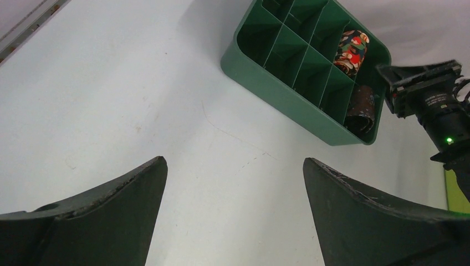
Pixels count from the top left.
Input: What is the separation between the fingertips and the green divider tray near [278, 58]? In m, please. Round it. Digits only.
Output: 0.37
